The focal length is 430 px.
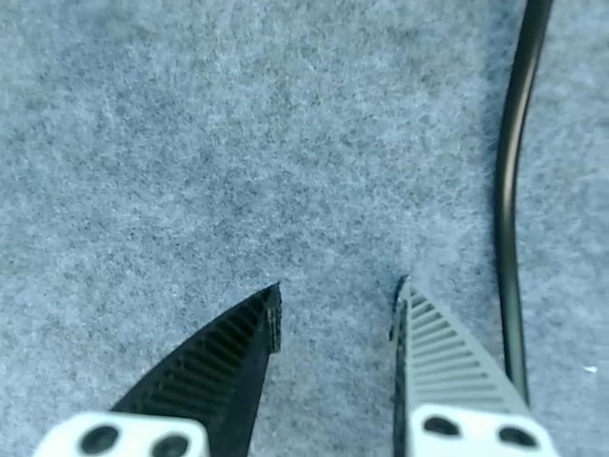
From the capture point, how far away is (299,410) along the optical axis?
0.518ft

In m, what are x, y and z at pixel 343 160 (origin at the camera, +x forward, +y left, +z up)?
(0.135, -0.013, 0.022)

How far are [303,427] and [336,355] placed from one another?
0.108ft

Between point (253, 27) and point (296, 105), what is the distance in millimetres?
27

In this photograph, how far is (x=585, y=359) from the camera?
0.422 ft

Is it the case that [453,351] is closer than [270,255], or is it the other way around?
[453,351]

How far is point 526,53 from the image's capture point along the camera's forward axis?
115 mm

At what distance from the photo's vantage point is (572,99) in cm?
11.7

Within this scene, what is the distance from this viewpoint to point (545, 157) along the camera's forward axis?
0.122 meters

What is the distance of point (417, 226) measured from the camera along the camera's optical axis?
0.442ft

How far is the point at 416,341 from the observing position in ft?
0.338

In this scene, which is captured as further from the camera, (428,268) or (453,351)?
(428,268)

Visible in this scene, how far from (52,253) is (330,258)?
0.361 ft

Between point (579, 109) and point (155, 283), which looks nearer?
point (579, 109)

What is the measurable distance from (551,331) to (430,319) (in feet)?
0.154

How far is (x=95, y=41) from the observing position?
0.476 ft

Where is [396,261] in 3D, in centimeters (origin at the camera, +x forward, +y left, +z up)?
(13.8, -3.0, -1.0)
